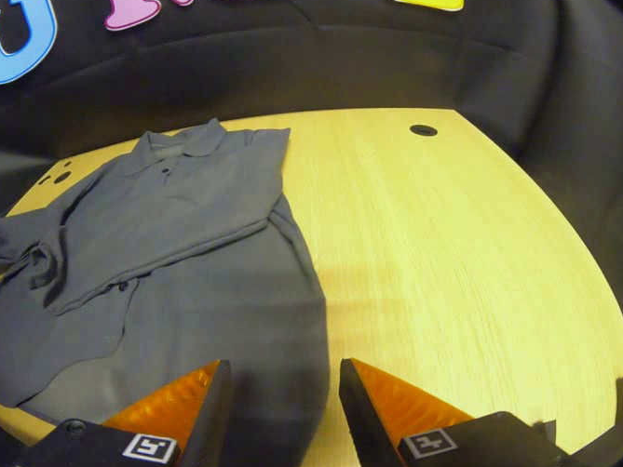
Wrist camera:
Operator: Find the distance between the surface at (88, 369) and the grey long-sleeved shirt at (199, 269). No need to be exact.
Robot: About 18 cm.
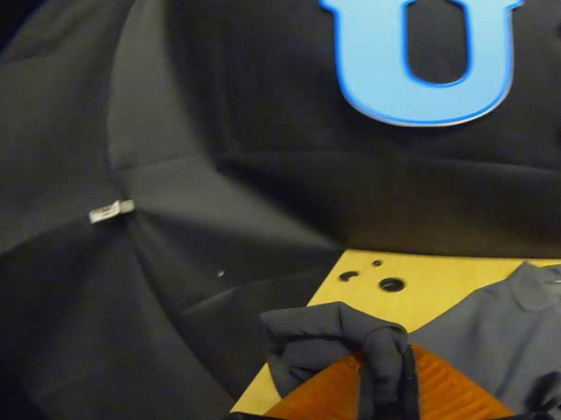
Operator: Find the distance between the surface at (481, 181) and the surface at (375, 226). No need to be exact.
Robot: About 24 cm.
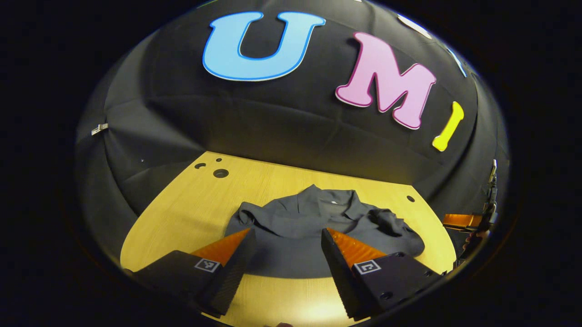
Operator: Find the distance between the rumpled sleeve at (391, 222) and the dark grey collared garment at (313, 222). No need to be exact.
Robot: About 23 cm.
